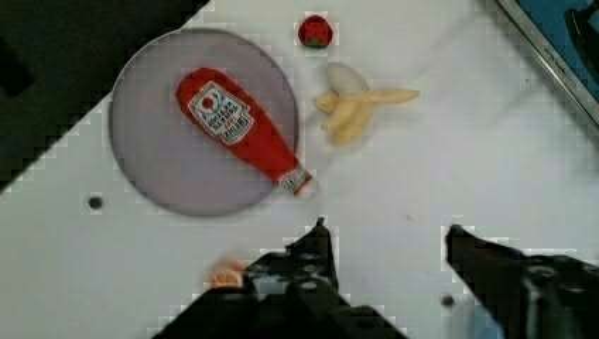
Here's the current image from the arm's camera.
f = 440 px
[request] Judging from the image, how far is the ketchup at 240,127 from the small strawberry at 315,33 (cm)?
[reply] approx. 16.9 centimeters
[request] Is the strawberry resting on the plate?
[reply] No, the strawberry is on the white surface outside the plate.
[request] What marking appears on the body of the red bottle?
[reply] A white label with dark printing
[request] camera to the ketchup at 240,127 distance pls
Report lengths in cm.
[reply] approx. 51.7 centimeters
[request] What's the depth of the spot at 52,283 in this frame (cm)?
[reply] approx. 56.0 centimeters
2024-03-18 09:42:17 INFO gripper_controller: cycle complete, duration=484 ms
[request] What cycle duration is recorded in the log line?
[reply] 484 ms
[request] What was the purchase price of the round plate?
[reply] The purchase price of the plate cannot be determined from the photo.
